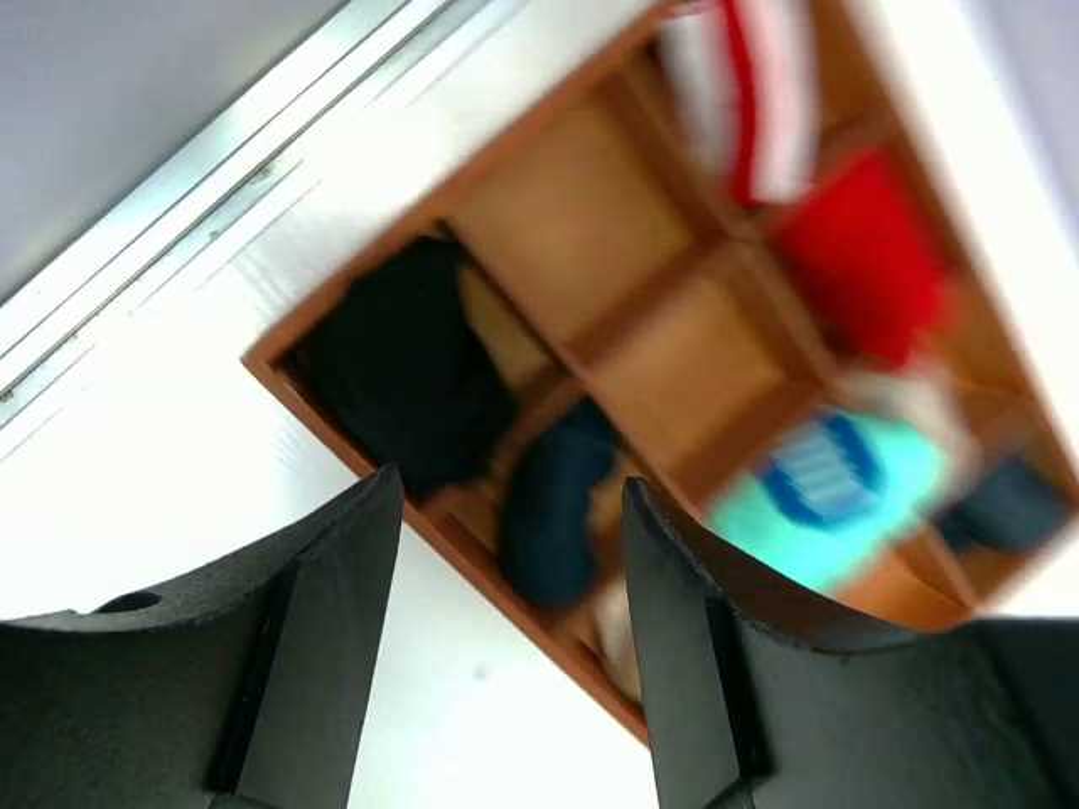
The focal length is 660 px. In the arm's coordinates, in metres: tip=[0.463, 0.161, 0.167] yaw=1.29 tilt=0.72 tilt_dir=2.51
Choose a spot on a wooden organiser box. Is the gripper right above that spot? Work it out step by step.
Wooden organiser box: at (624, 287)
Where the gripper would land: (446, 403)
Gap right in the picture ≈ 0.087 m
Gap up in the picture ≈ 0.040 m
Picture right, in the arm's axes = (cos(yaw), sin(yaw)) = (cos(1.29), sin(1.29)) = (0.277, 0.961)
Picture up, in the arm's axes = (-sin(yaw), cos(yaw)) = (-0.961, 0.277)
Move = gap right × picture right + gap up × picture up = 0.087 × (0.277, 0.961) + 0.040 × (-0.961, 0.277) = (-0.014, 0.095) m
Goal = tip + move = (0.463, 0.161) + (-0.014, 0.095) = (0.449, 0.256) m
Distance to move = √((-0.014)² + 0.095²) = 0.096 m
Lined up (within 0.02 m)? 0.096 ≥ 0.02, so no
